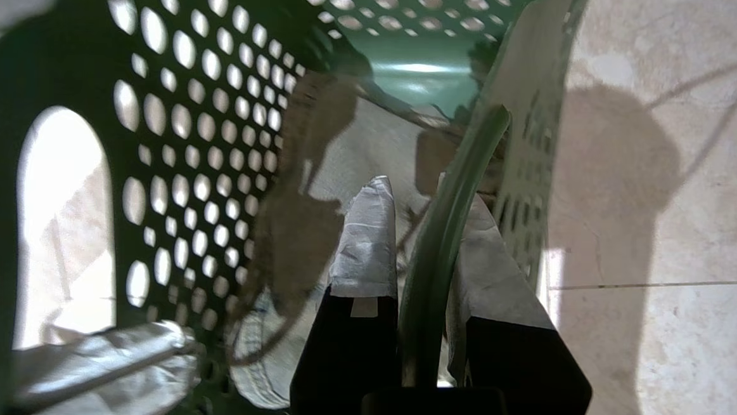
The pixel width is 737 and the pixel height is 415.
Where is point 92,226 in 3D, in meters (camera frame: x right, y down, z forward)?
(-0.381, 0.026, 0.571)

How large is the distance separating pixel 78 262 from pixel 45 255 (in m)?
0.048

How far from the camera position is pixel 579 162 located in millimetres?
455

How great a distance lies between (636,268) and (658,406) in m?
0.159

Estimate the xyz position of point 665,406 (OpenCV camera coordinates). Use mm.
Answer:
(337, 226, 449)

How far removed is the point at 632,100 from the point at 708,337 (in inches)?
10.89

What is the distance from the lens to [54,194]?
23.07 inches

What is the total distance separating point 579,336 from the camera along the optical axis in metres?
0.461

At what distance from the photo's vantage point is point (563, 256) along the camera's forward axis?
1.527 feet

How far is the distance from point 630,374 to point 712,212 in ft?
0.662

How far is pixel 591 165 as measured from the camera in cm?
45.3

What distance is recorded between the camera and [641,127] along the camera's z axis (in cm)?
43.8

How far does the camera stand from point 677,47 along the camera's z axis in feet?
1.385

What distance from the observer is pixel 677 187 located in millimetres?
433

